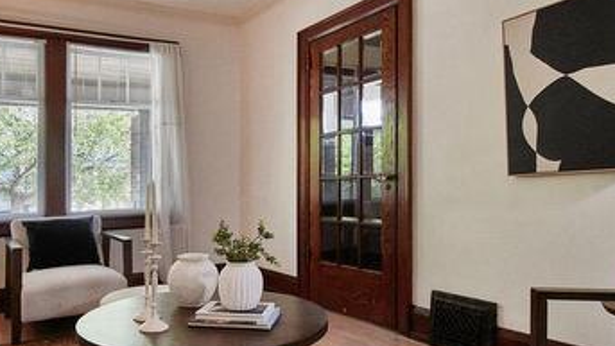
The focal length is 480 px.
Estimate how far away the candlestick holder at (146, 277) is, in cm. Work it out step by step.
Endpoints: (149, 234), (138, 323)
Actual span ≈ 34.2 cm
Span in the image = sqrt((149 - 138)^2 + (323 - 234)^2) = 90 px
Depth = focal length * actual span / span in the image = 480 * 34.2 / 90 = 182.4 cm
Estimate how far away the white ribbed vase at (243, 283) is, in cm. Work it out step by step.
Endpoints: (240, 261), (240, 311)
Actual span ≈ 19.7 cm
Span in the image = 311 - 261 = 50 px
Depth = focal length * actual span / span in the image = 480 * 19.7 / 50 = 189.1 cm
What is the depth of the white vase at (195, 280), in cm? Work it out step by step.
Endpoints: (193, 252), (193, 308)
Actual span ≈ 24.5 cm
Span in the image = 308 - 252 = 56 px
Depth = focal length * actual span / span in the image = 480 * 24.5 / 56 = 210.0 cm
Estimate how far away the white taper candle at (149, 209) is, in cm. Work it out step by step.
Endpoints: (150, 182), (148, 243)
Actual span ≈ 21.8 cm
Span in the image = sqrt((150 - 148)^2 + (243 - 182)^2) = 61 px
Depth = focal length * actual span / span in the image = 480 * 21.8 / 61 = 171.5 cm
